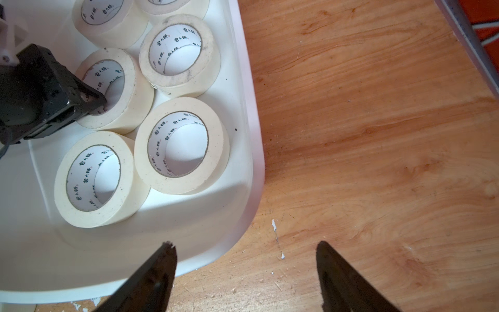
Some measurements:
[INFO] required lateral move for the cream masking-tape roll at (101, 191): Left
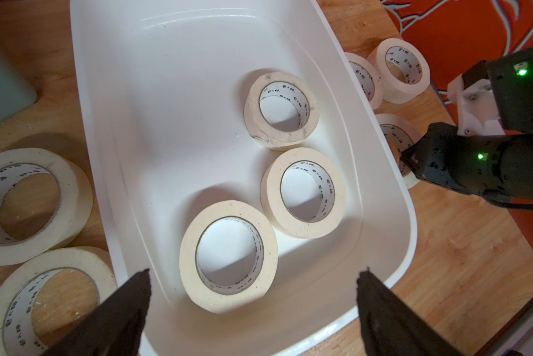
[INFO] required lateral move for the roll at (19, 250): Left
